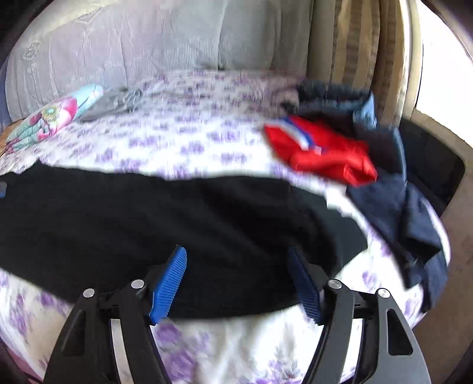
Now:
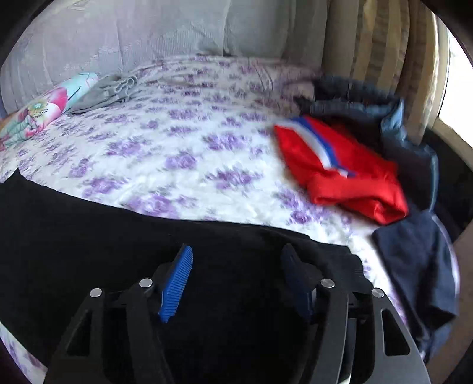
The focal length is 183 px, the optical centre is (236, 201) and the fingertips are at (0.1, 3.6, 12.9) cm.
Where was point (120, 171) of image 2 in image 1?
[144, 156]
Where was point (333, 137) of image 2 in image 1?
[312, 129]
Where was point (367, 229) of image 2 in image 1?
[341, 187]
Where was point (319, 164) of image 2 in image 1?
[299, 146]
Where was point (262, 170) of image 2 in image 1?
[255, 153]
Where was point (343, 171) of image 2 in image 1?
[318, 148]
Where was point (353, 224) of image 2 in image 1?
[329, 183]
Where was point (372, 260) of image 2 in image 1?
[347, 206]
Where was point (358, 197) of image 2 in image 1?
[330, 164]
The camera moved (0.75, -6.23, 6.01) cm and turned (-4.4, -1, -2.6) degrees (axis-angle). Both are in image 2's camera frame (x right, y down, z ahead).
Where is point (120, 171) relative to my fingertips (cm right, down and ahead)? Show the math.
Same point in image 1: (144, 156)
Lens distortion: too large to triangulate
Depth by eye ≈ 20.1 cm
Right of the camera ≈ -15.3 cm
Down from the camera ≈ -3.9 cm
From the fingertips = (right, down, depth) - fingertips = (-15.3, -3.9, 20.1) - (0.1, 3.6, 12.9) = (-15.4, -7.5, 7.2) cm
Would the fingertips close on that exact spot? no
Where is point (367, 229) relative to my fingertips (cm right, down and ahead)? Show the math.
Same point in image 1: (341, 187)
Lens distortion: too large to triangulate
Depth by eye ≈ 16.7 cm
Right of the camera ≈ 14.8 cm
Down from the camera ≈ 3.2 cm
From the fingertips = (right, down, depth) - fingertips = (14.8, 3.2, 16.7) - (0.1, 3.6, 12.9) = (14.7, -0.4, 3.8) cm
Would the fingertips close on that exact spot? no
